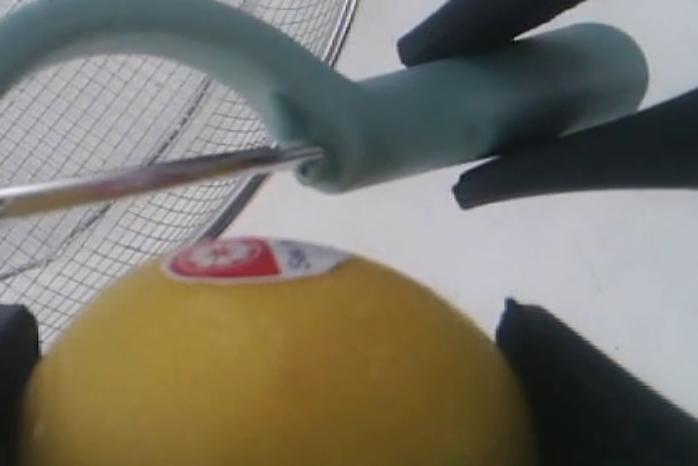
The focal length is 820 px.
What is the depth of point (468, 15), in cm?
14.5
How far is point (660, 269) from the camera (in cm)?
32.9
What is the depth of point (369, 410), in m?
0.08
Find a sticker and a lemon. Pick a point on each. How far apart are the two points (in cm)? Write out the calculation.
Sticker: pixel (224, 259), depth ≈ 10.3 cm
Lemon: pixel (257, 410), depth ≈ 8.2 cm
Offset across the image ≈ 1.3 cm
Depth offset = 10.3 - 8.2 = 2.1 cm
Distance = √(offset across the image² + depth offset²) = √(1.3² + 2.1²) = 2.5 cm
